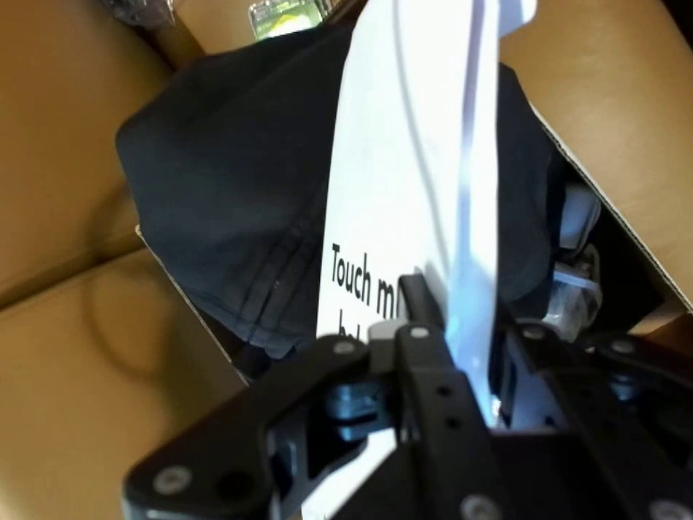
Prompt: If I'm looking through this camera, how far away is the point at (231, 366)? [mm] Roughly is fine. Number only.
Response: 488

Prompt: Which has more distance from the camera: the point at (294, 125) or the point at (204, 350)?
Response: point at (204, 350)

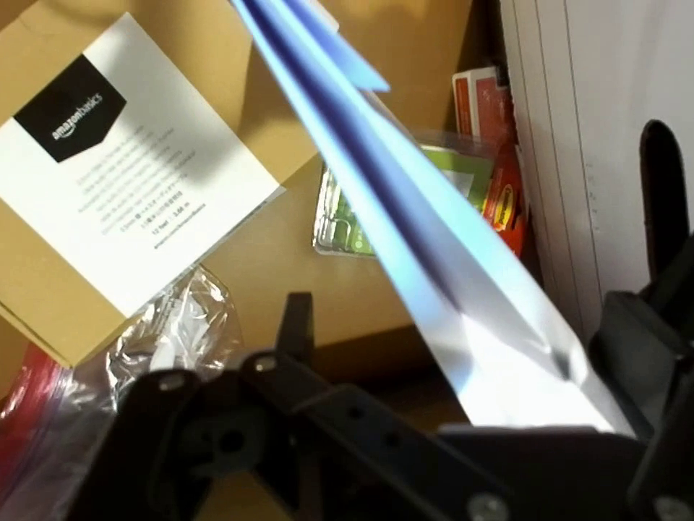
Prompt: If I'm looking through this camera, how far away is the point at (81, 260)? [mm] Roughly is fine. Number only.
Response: 334

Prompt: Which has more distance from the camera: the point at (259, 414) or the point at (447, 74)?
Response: point at (447, 74)

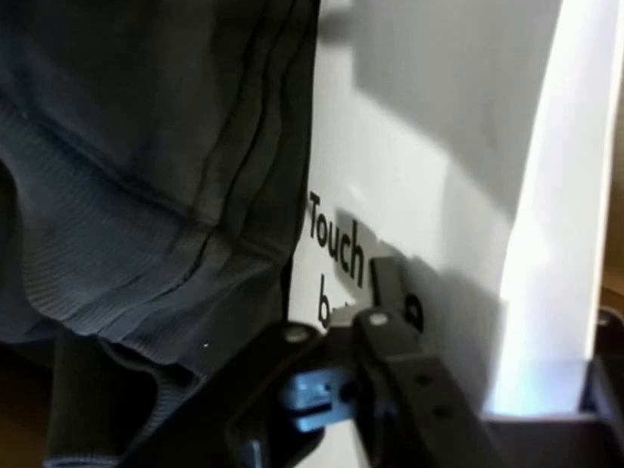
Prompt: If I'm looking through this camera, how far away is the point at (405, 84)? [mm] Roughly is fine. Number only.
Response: 153

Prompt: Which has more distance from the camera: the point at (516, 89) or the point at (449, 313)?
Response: point at (449, 313)

